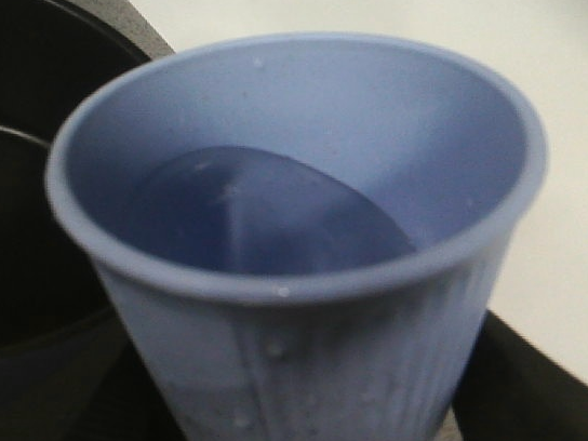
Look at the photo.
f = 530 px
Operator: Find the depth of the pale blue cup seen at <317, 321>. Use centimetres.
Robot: 6.6
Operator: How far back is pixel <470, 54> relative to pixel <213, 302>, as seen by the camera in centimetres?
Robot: 26.5
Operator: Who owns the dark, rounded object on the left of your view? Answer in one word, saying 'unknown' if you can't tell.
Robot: Unknown
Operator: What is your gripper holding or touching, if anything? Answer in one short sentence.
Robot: It appears to be holding a pale blue cup.
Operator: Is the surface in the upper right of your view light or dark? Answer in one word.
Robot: Light
